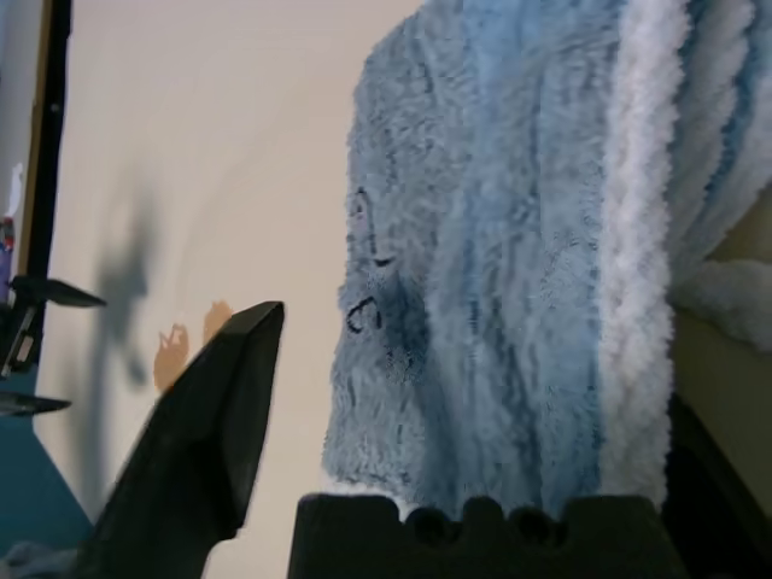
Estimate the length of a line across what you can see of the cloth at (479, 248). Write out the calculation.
True size ~ 8.7 cm
Edge pixels: (347, 237), (699, 267)
Apparent size = sqrt((699 - 347)**2 + (267 - 237)**2) = 353 px
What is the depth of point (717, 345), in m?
0.097
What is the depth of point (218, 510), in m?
0.079
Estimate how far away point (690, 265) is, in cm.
9.5
